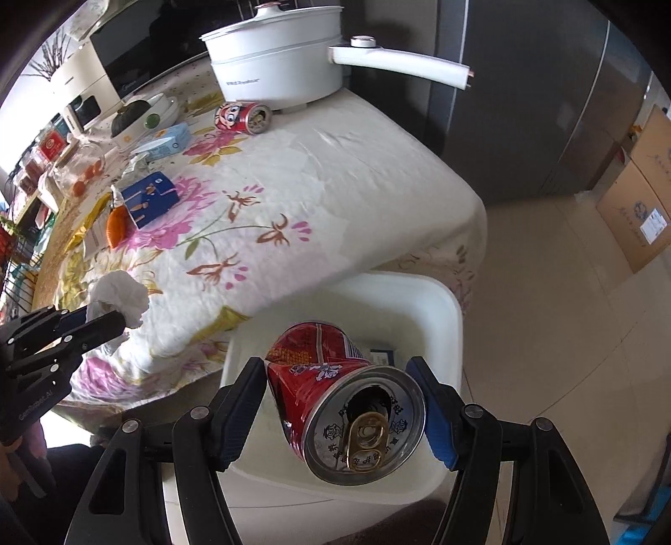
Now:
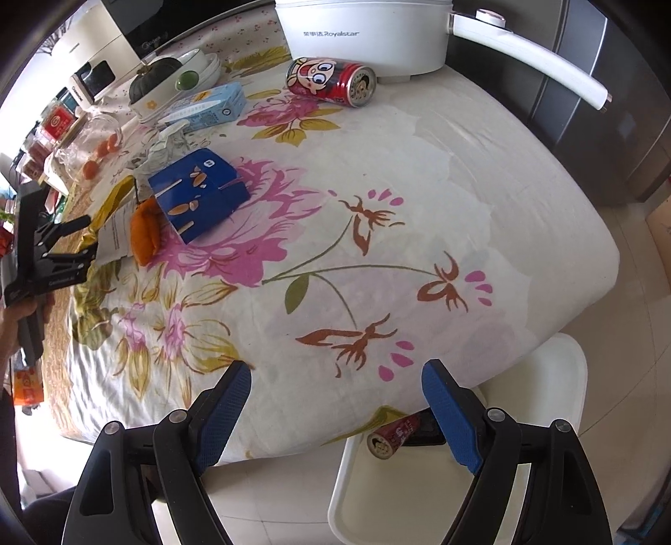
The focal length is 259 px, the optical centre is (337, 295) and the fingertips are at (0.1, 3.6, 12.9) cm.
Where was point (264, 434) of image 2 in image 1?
[160, 333]
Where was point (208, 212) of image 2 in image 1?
[153, 209]
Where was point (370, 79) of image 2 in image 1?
[267, 113]
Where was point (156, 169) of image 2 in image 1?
[126, 185]
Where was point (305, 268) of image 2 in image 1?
[199, 235]
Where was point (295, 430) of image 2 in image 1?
[176, 327]
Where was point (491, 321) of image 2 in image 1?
[307, 251]
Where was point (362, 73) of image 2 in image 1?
[258, 109]
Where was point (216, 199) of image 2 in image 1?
[159, 201]
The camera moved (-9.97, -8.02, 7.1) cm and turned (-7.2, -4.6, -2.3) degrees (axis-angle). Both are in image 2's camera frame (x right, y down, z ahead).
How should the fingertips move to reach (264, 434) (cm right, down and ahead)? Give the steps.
Match in image 1: (160, 333)
Lens distortion: too large to triangulate
Estimated depth ≈ 13.5 cm
Right of the camera ≈ -4.4 cm
Down from the camera ≈ 8.4 cm
From the fingertips = (right, down, depth) - fingertips = (-4.4, 8.4, 13.5) - (0.1, 3.6, 12.9) = (-4.5, 4.8, 0.6) cm
Between the fingers? no
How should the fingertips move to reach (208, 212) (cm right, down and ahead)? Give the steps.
Match in image 1: (153, 209)
Lens distortion: too large to triangulate
Estimated depth ≈ 17.5 cm
Right of the camera ≈ -10.0 cm
Down from the camera ≈ -6.4 cm
From the fingertips = (right, down, depth) - fingertips = (-10.0, -6.4, 17.5) - (0.1, 3.6, 12.9) = (-10.1, -10.0, 4.6) cm
Between the fingers? no
